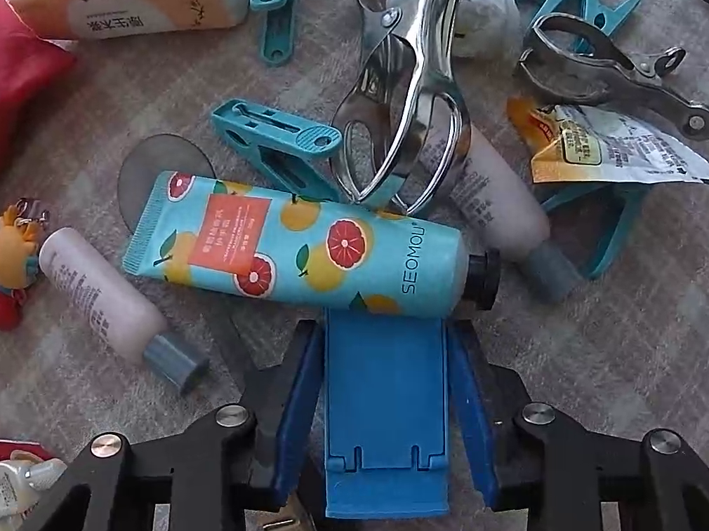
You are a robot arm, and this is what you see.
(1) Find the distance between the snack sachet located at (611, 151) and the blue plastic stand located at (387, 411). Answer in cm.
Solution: It comes to 9.4 cm.
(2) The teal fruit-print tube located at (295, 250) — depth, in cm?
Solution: About 11.0 cm from the camera.
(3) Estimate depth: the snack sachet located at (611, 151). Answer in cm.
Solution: About 10.9 cm from the camera.
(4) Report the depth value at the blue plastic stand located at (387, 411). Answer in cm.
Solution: Approximately 10.6 cm.
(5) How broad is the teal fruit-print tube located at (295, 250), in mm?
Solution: Somewhere near 27 mm.
